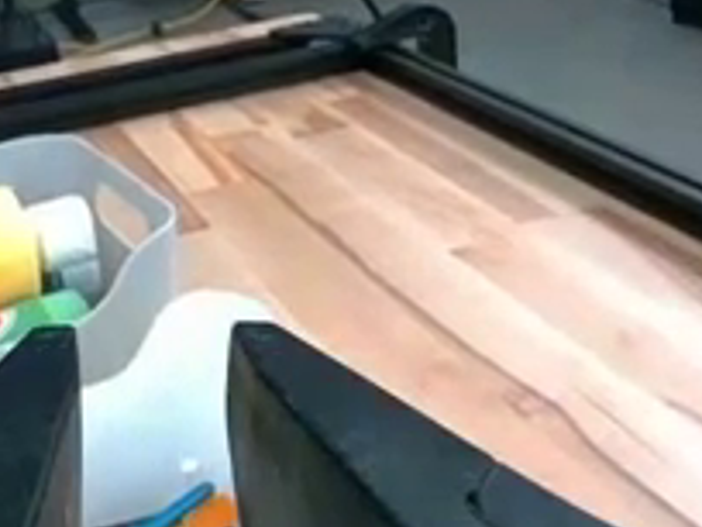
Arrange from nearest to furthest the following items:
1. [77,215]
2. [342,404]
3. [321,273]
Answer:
[342,404] → [77,215] → [321,273]

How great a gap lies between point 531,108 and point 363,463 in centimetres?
61.1

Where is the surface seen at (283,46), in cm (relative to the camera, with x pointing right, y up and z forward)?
(-4.9, 15.6, 81.8)

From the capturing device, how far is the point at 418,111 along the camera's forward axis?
0.72 m

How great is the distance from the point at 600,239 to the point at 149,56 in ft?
1.33

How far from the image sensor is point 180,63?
807 millimetres

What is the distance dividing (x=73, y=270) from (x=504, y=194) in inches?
9.91

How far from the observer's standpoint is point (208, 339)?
0.34 m

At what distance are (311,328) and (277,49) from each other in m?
0.38

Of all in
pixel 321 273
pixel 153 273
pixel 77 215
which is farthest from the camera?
pixel 321 273

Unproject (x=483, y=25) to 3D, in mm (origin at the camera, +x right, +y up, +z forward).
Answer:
(420, 794, 3919)

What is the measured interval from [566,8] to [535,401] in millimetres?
3748

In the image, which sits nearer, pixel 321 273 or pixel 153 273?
pixel 153 273

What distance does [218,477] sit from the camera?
0.34 m

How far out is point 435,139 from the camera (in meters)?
0.68

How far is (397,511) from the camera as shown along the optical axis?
0.07 meters

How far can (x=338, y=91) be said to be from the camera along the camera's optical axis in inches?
30.25

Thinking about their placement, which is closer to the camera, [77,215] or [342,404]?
[342,404]

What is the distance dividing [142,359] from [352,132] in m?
0.38

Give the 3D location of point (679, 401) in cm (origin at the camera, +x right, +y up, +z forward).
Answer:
(11.0, -4.7, 43.3)

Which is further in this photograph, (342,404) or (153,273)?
(153,273)

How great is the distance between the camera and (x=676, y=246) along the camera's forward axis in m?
0.54

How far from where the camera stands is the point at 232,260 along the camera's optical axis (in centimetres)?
54.8
